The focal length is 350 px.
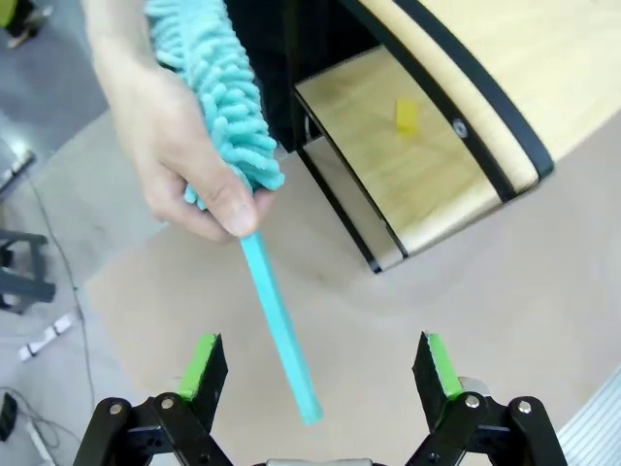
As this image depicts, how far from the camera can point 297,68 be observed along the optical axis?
0.313 meters

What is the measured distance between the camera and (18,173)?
4.873 ft

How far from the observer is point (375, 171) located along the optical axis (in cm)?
32.1

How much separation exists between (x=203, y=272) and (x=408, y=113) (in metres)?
0.328

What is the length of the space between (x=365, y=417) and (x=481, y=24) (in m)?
0.450

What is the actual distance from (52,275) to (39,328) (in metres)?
0.275

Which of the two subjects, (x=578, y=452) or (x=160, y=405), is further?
(x=578, y=452)

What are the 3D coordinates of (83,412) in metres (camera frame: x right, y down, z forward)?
(-1.036, 0.778, 1.207)

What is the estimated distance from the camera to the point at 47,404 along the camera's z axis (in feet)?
3.952

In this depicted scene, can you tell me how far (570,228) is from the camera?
477mm

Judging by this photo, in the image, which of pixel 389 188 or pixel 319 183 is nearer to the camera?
pixel 389 188

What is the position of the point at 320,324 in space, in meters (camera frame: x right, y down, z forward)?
(0.008, 0.112, 0.451)

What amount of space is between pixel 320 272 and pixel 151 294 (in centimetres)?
24.0

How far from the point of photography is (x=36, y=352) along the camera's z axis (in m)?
1.253

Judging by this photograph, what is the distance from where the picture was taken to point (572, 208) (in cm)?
48.3

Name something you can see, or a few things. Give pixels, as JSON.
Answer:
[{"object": "handle", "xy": [279, 325]}]

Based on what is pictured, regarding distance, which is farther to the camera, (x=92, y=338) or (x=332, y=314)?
(x=92, y=338)

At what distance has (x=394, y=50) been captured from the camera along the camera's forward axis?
0.495 ft
